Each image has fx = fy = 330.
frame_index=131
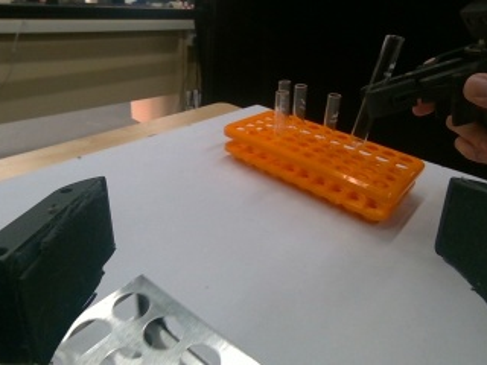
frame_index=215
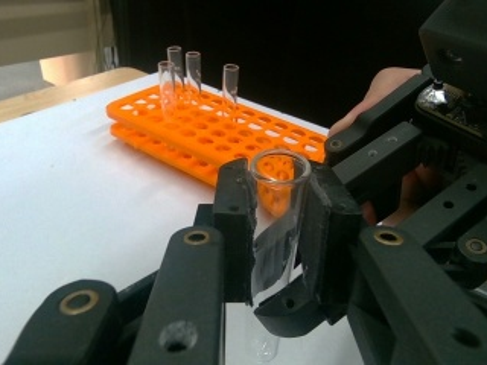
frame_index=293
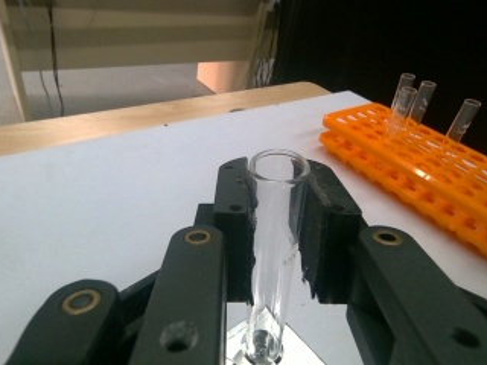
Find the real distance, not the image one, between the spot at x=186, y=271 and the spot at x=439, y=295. 0.045 metres
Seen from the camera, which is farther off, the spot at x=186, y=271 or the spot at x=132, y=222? The spot at x=132, y=222
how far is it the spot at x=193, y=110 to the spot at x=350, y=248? 0.476 metres
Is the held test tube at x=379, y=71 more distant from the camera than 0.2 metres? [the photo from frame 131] Yes
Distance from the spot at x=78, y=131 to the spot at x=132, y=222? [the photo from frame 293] 0.204 metres
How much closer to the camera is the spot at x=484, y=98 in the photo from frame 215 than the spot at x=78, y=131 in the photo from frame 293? 0.309 metres
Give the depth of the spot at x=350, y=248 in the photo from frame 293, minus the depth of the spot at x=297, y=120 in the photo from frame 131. -0.429 metres
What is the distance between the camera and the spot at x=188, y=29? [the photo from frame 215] 1.299 metres
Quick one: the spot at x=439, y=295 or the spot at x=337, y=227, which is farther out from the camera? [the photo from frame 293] The spot at x=337, y=227
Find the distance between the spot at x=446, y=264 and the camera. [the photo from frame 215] 0.104 metres
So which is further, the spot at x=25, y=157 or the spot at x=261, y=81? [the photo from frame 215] The spot at x=261, y=81
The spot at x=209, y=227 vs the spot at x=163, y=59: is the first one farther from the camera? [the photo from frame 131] No
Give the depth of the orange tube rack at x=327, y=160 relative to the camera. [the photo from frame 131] 0.400 metres
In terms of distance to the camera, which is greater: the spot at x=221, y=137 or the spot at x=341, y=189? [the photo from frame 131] The spot at x=221, y=137
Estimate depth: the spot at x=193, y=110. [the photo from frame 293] 0.525 metres
